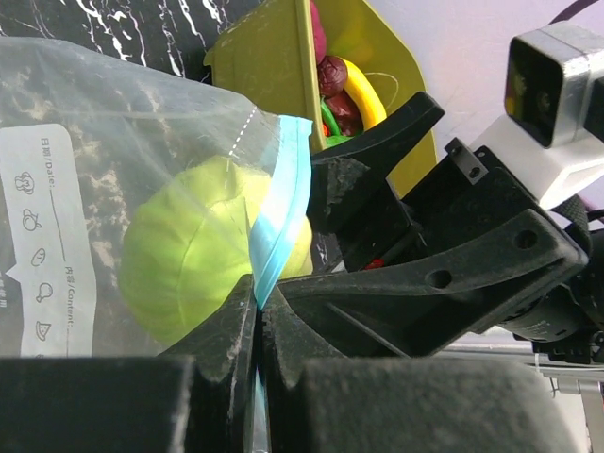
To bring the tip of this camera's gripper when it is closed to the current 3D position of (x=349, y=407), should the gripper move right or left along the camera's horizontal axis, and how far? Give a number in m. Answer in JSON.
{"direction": "right", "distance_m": 0.020}

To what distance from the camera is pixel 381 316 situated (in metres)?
0.176

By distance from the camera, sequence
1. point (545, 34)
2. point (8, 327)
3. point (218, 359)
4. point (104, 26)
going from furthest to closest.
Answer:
point (104, 26) > point (8, 327) > point (545, 34) > point (218, 359)

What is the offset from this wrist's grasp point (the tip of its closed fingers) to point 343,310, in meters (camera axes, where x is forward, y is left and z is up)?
(0.023, -0.033, -0.015)

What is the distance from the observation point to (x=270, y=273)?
0.388 ft

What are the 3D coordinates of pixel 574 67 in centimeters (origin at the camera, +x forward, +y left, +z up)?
(16.6, -10.4, 6.1)

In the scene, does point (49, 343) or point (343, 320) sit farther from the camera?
point (49, 343)

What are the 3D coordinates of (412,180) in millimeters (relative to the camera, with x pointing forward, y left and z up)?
(702, -183, 76)

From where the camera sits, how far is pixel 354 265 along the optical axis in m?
0.245

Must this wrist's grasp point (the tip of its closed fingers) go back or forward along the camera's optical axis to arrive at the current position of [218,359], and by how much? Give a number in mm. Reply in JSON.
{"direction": "back", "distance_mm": 77}

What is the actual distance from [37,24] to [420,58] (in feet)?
1.890

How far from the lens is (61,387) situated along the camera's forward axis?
3.1 centimetres

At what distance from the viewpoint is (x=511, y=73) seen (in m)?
0.202

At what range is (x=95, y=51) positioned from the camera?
379mm

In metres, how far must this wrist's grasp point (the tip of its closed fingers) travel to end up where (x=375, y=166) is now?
0.120

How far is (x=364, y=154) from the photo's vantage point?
0.232 metres

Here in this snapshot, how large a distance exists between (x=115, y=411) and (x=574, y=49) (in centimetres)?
20.4

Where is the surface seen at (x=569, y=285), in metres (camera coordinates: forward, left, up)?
(0.224, -0.139, -0.031)

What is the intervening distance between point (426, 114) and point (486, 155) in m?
0.037

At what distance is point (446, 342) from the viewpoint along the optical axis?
0.577ft

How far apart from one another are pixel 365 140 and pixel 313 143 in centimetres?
14.6

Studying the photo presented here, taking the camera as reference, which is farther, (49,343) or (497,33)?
(497,33)

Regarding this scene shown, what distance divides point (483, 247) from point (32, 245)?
12.29 inches

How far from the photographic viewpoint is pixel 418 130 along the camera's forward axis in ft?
0.754

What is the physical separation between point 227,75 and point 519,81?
1.124 feet

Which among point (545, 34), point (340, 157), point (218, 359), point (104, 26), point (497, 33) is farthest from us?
point (497, 33)

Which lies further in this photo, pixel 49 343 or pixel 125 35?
pixel 125 35
